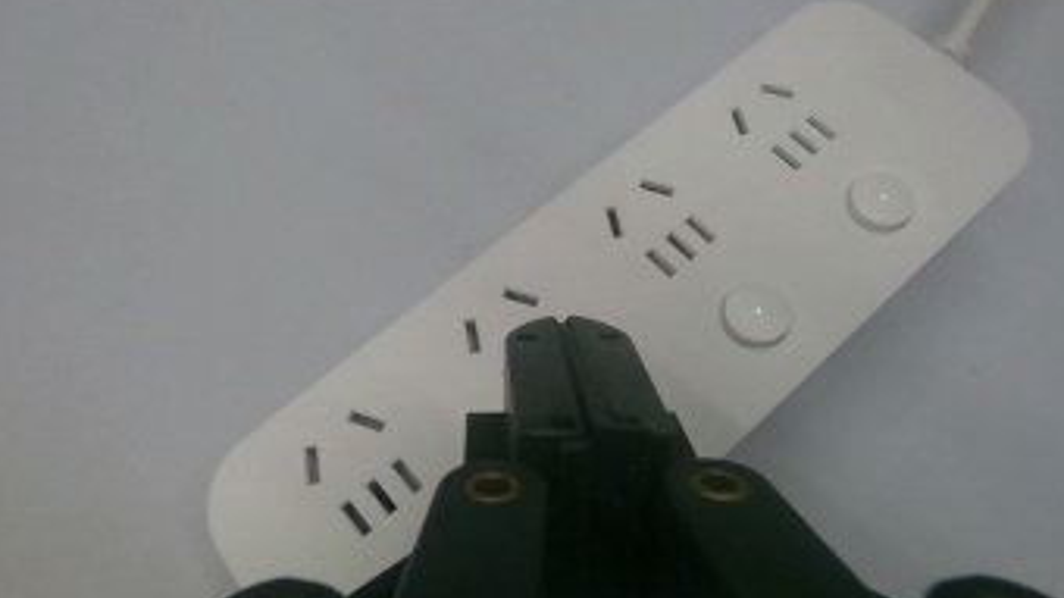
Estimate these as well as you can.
Which half, bottom or top, does the round button located at 758,311 occupy after the frame is given a three-quarter turn clockwise? top
Of the two upright gridlines in a rule-of-thirds overlay, which one, left or right, is closer to the white plastic power strip? right
